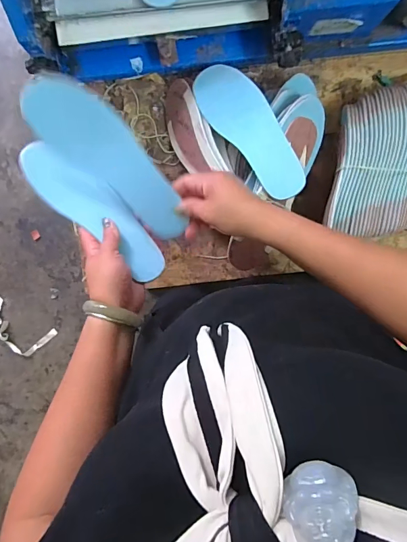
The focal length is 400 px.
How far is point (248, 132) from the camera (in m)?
0.57
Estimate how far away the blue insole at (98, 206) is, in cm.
50.9
